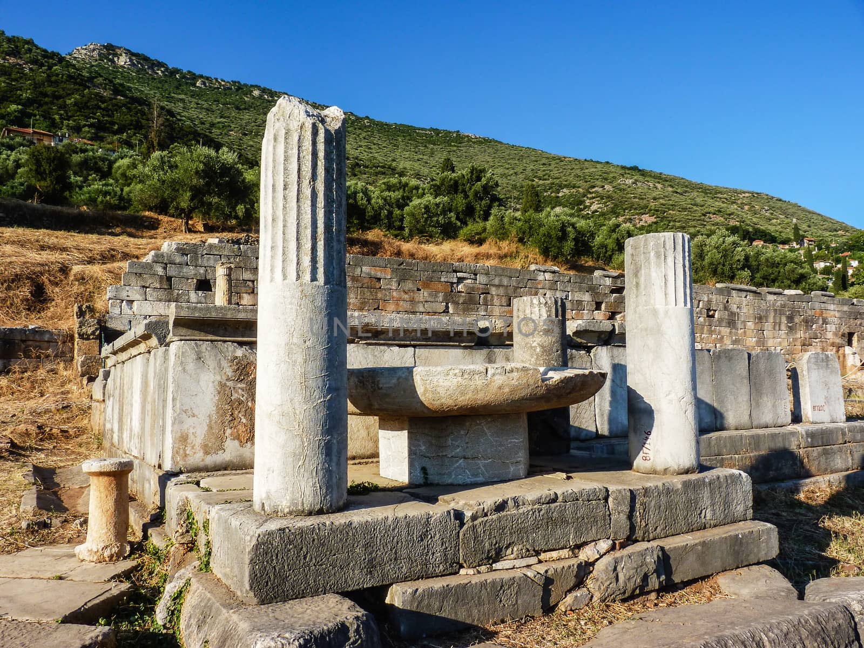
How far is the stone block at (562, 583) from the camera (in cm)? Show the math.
Edge pixels: (542, 584), (588, 571)
Actual span ≈ 25.2 cm
Span in pixels = √((588 − 542)² + (584 − 571)²) = 48 px
Focal length ≈ 640 px
Distance = focal length × actual span ÷ span in pixels = 640 × 25.2 ÷ 48 = 336.0 cm
